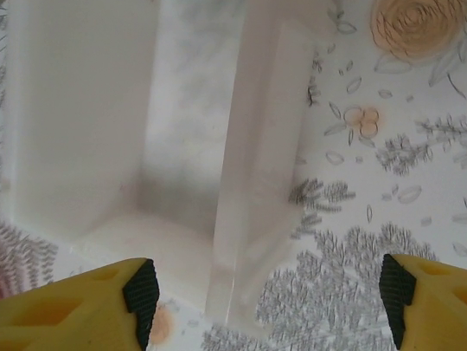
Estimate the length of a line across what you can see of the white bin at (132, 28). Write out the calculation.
Actual size ≈ 13.1 cm
Edge pixels: (7, 126), (298, 135)
Size in the image = √((298 - 7)² + (135 - 126)²) = 291 px
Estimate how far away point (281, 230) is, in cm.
17.7
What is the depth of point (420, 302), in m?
0.072
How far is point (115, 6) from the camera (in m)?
0.177
